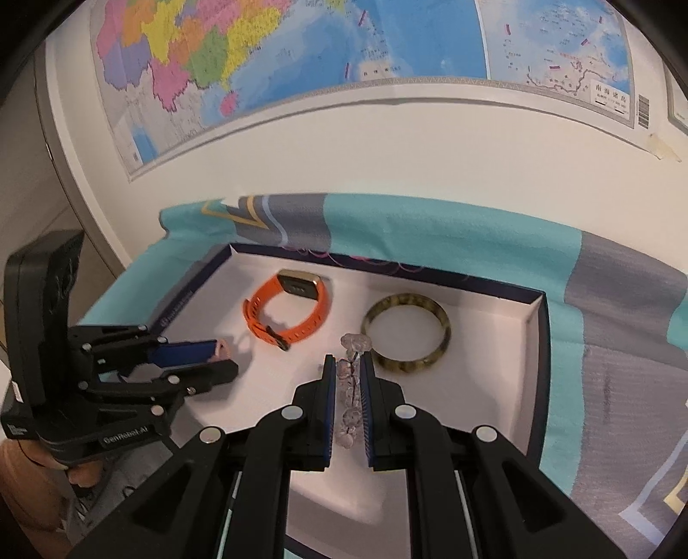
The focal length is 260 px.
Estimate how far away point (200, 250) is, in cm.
34.7
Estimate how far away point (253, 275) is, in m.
0.259
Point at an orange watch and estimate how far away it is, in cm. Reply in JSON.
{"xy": [295, 282], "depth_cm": 20.8}
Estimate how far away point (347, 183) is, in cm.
25.4
